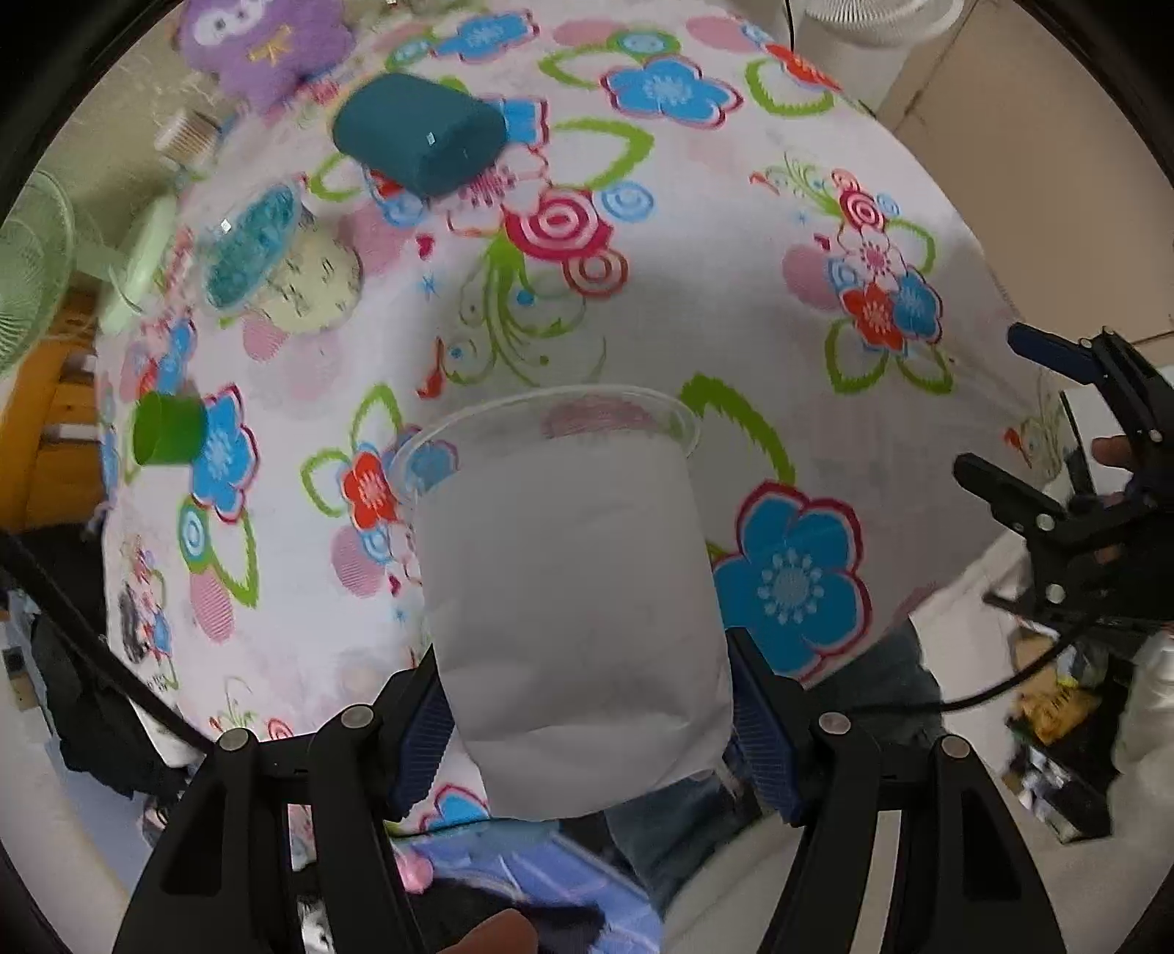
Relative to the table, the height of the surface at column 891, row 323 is 0.0 cm.
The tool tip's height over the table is 7.1 cm.
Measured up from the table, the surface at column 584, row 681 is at 11.8 cm.
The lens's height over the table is 19.8 cm.
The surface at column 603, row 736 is 12.0 cm above the table.
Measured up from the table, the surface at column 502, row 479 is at 11.0 cm.
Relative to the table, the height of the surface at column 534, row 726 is 12.0 cm.
